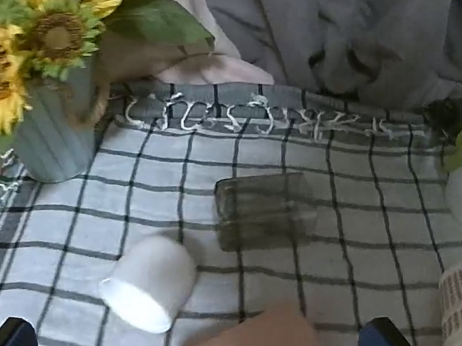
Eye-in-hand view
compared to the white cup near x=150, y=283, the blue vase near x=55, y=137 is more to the left in this shot.
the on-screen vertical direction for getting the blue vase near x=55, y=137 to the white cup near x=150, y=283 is down
